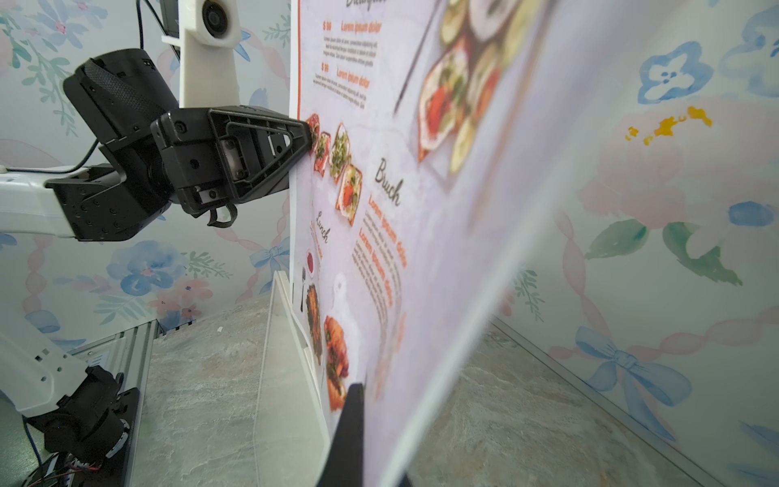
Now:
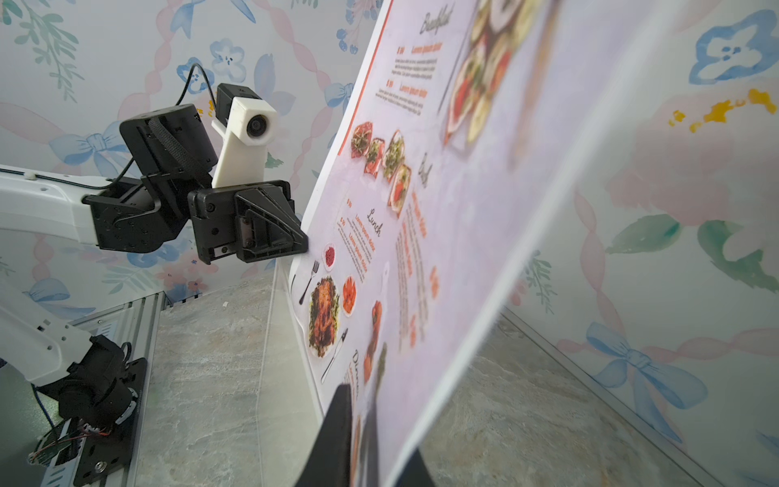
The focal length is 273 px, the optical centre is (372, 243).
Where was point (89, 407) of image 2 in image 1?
[75, 442]
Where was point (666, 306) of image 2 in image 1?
[643, 305]
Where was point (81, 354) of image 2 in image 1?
[75, 385]
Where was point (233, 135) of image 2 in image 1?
moved
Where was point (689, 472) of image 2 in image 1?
[684, 469]
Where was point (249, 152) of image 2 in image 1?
moved
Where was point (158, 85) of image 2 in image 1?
hidden
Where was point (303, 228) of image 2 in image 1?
moved
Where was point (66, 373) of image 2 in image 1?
[55, 406]
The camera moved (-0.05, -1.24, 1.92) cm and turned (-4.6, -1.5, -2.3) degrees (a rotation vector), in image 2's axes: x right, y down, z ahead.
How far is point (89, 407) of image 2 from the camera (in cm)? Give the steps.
In image 1: (75, 442)
Lens distortion: small, but non-square pixels can throw off triangulation
Depth ≈ 42.8 cm
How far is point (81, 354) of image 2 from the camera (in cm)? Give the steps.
In image 1: (75, 385)
Lens distortion: small, but non-square pixels can throw off triangulation
Depth ≈ 40.6 cm
